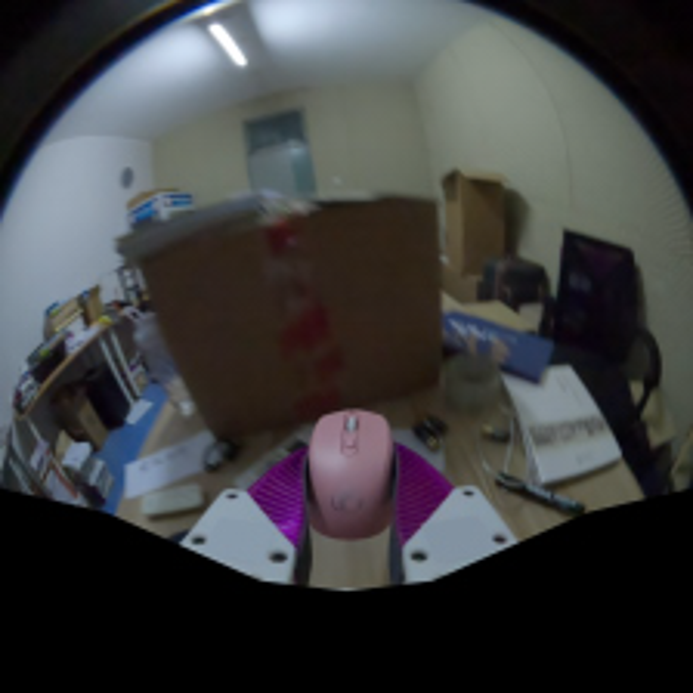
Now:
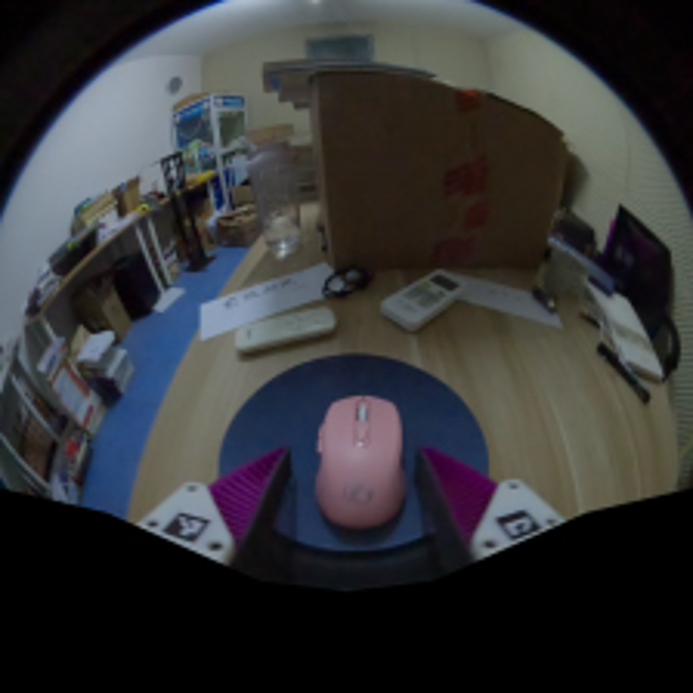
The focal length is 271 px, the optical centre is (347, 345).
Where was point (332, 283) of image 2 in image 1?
[210, 455]
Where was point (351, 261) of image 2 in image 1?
[224, 431]
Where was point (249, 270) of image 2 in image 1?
[159, 432]
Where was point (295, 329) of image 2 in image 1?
[175, 503]
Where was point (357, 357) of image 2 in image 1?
hidden
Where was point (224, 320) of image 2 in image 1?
[139, 482]
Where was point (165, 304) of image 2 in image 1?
[136, 416]
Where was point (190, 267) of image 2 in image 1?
[156, 378]
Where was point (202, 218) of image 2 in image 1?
hidden
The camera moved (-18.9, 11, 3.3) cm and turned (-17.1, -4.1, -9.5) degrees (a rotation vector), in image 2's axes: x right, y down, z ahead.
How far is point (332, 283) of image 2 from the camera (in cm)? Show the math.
Same point in image 1: (210, 455)
Lens distortion: too large to triangulate
Estimated depth ≈ 38.7 cm
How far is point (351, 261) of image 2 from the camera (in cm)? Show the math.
Same point in image 1: (224, 431)
Lens distortion: too large to triangulate
Estimated depth ≈ 39.7 cm
